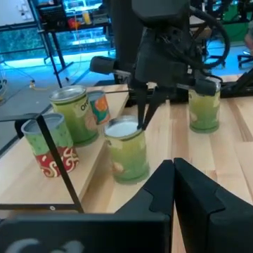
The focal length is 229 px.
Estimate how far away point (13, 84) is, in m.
3.71
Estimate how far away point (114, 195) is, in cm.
37.6
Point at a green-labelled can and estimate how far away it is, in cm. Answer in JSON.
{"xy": [126, 149], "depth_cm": 36.0}
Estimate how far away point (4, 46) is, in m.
3.71
